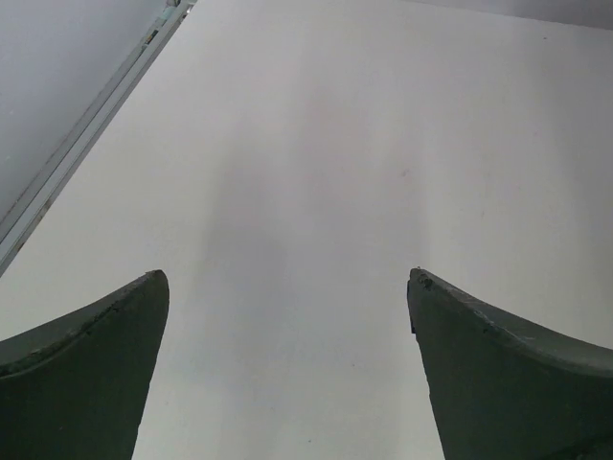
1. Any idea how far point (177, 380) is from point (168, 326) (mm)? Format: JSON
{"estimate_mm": 32}
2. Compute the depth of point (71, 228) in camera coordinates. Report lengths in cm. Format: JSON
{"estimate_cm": 27.2}
